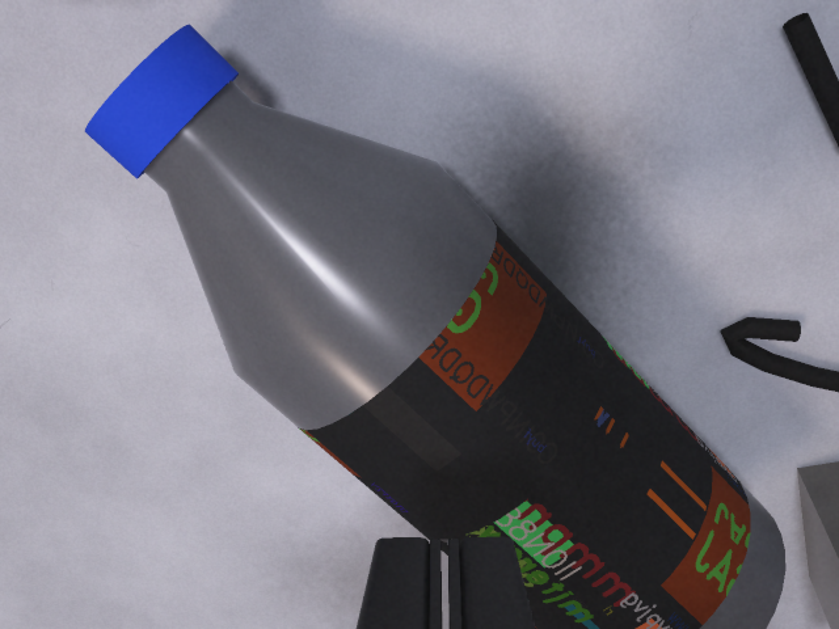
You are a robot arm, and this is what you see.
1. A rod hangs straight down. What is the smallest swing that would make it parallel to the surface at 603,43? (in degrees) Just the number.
90
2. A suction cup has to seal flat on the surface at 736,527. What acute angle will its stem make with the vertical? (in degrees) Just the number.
65
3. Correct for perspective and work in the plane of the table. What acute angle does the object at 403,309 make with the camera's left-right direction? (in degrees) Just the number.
46
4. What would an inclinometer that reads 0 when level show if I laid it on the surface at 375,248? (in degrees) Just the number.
49
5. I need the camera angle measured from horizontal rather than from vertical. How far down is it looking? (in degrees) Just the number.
60
